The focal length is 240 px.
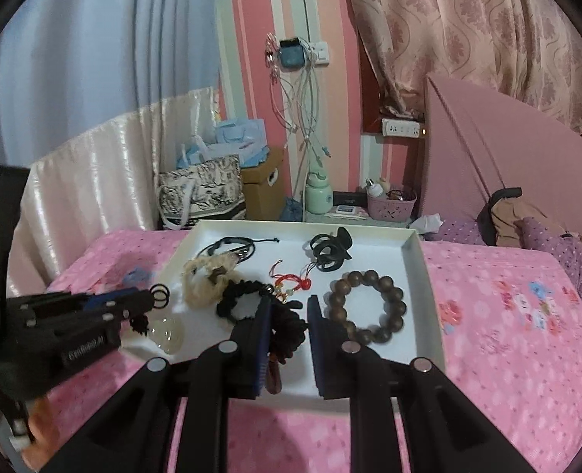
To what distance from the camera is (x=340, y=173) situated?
3.071 feet

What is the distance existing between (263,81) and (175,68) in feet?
1.109

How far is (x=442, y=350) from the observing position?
16.6 centimetres

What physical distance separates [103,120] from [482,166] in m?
1.143

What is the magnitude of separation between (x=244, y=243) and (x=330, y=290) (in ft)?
0.491

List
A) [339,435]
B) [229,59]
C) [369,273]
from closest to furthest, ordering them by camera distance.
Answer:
1. [339,435]
2. [369,273]
3. [229,59]

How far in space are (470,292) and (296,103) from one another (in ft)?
2.703

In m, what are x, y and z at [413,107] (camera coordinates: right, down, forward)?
(0.462, -0.486, 0.712)

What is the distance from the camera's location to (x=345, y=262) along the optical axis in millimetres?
308

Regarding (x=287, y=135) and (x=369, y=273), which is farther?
(x=287, y=135)

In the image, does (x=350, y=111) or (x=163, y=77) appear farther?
(x=350, y=111)

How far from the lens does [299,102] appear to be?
0.788 metres

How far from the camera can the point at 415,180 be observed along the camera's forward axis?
0.839 metres

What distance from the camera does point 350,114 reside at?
777 mm

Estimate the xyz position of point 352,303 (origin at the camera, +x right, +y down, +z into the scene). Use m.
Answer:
(0.070, 0.076, 0.258)

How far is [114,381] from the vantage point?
0.591 feet

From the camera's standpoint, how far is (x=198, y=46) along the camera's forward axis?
2.066 feet

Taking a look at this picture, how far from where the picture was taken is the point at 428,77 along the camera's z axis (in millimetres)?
570

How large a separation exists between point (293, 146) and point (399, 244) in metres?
0.710

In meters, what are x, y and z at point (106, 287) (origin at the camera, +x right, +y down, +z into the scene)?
(-0.292, 0.079, 0.287)

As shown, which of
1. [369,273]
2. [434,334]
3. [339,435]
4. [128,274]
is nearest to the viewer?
[339,435]

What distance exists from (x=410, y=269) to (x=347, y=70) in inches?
29.27

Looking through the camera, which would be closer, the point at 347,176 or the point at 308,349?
the point at 308,349
